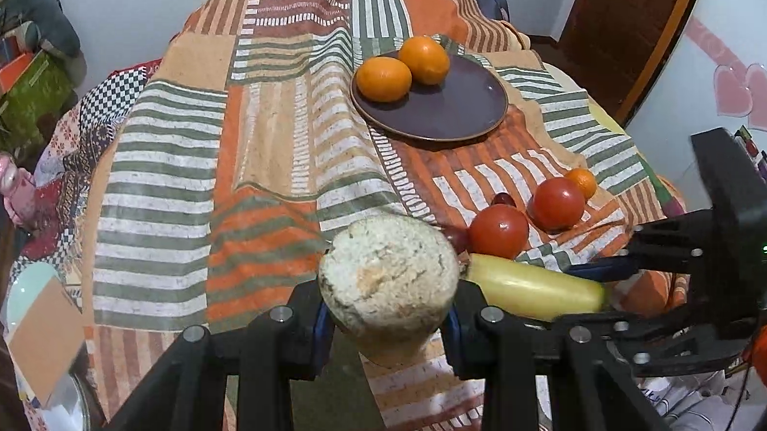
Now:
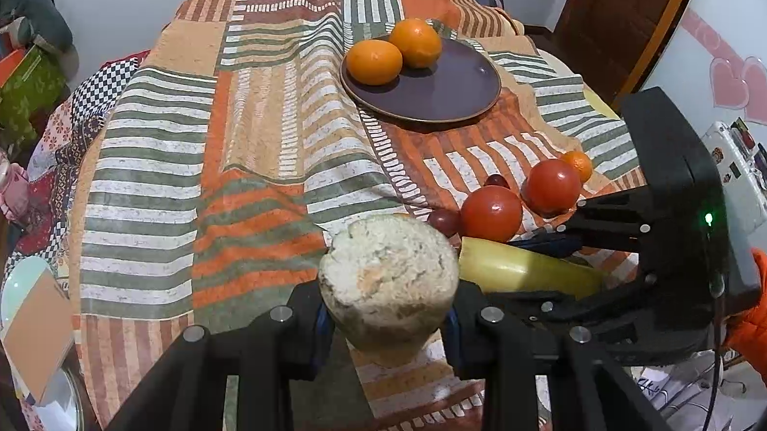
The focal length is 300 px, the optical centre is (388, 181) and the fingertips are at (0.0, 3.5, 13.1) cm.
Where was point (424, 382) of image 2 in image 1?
[433, 393]
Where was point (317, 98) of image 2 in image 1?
[328, 115]
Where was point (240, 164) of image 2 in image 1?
[254, 181]
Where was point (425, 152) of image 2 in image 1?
[434, 170]
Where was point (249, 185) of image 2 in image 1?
[263, 202]
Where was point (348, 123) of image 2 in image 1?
[360, 142]
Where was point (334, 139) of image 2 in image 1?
[346, 158]
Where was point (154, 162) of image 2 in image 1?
[166, 177]
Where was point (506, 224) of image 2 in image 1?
[513, 241]
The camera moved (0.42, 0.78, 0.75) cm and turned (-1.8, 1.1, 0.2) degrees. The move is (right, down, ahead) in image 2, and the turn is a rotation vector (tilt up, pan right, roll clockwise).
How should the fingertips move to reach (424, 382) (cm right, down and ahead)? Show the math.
In image 1: (433, 393)
Lens distortion: too large to triangulate
Depth ≈ 14.7 cm
Right of the camera ≈ 2.1 cm
Down from the camera ≈ 11.9 cm
Offset = (right, down, depth) - fingertips = (2.1, 11.9, 14.7) - (0.0, 3.5, 13.1) = (2.1, 8.4, 1.6) cm
Between the fingers? no
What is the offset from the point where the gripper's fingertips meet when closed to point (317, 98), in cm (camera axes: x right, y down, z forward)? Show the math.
In image 1: (328, 115)
Lens distortion: small
Without the rotation = (328, 115) rotated by (1.8, -1.1, -0.2) degrees = (321, 105)
Parallax in y = 105 - 98 = 7 px, too small to triangulate
Depth ≈ 28.6 cm
Right of the camera ≈ -7.2 cm
Down from the camera ≈ -8.4 cm
Offset = (right, down, depth) - fingertips = (-7.2, -8.4, 28.6) - (0.0, 3.5, 13.1) = (-7.2, -11.9, 15.5) cm
Between the fingers? no
